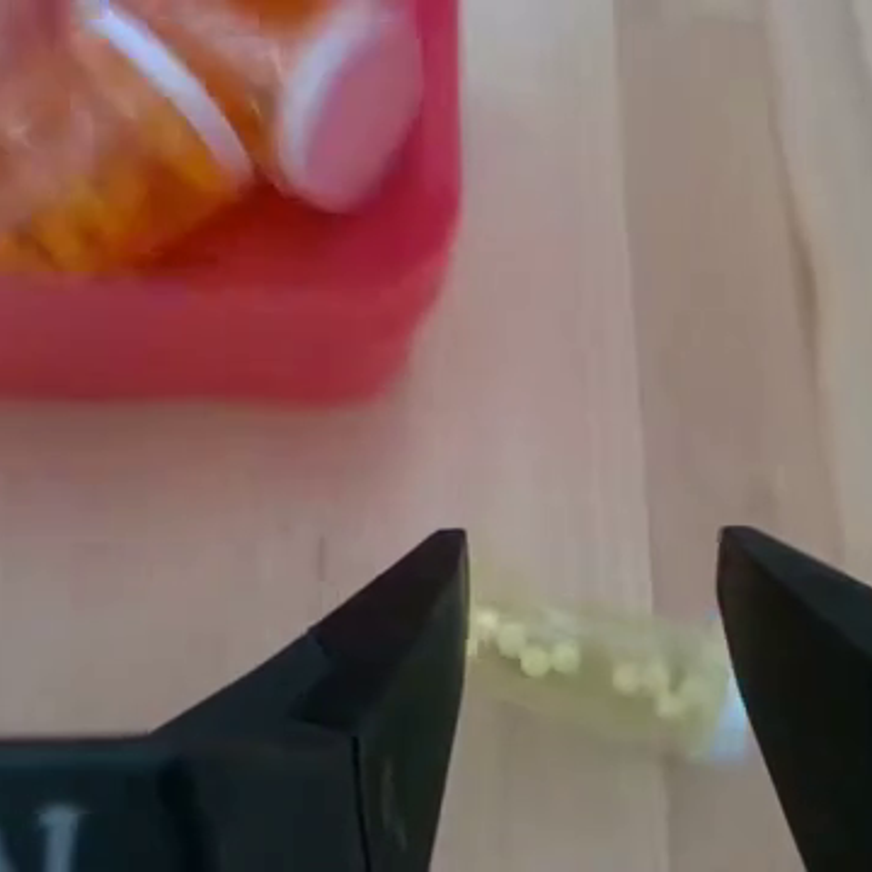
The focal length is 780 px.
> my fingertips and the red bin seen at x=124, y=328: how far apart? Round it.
0.09 m
